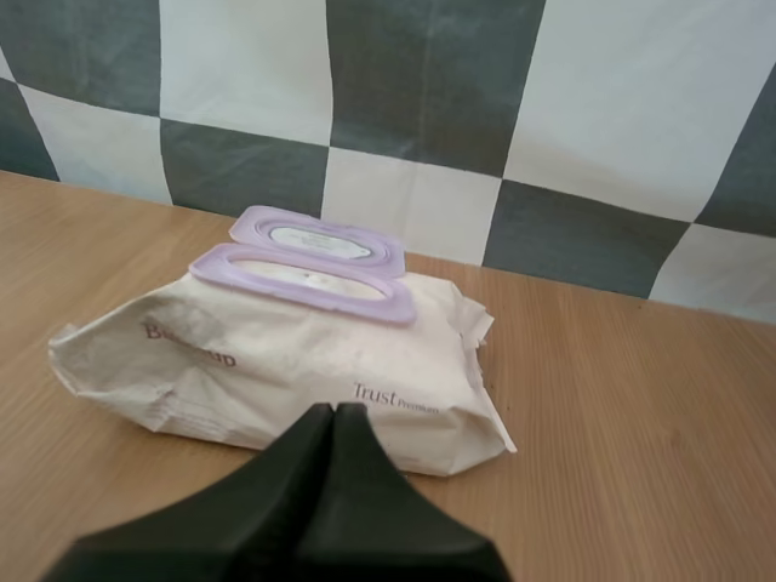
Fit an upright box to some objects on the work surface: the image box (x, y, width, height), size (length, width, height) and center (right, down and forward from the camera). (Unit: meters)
1. white wet wipes package: [50, 274, 464, 201]; [0.215, 0.079, 0.086]; [-0.049, 0.044, 0.238] m

